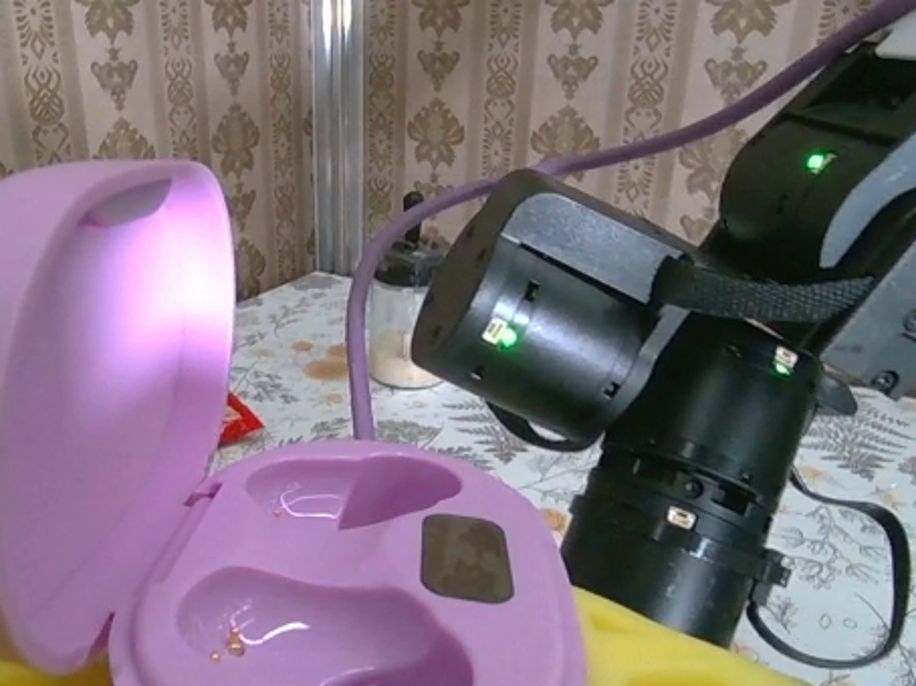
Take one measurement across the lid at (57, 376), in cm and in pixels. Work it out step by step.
Actual size ≈ 3.7 cm
Edges: (17, 659), (88, 162)
Apparent size = √((88 − 17)² + (659 − 162)²) = 502 px
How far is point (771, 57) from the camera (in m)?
0.63
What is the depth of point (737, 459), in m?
0.23
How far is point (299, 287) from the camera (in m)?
0.86
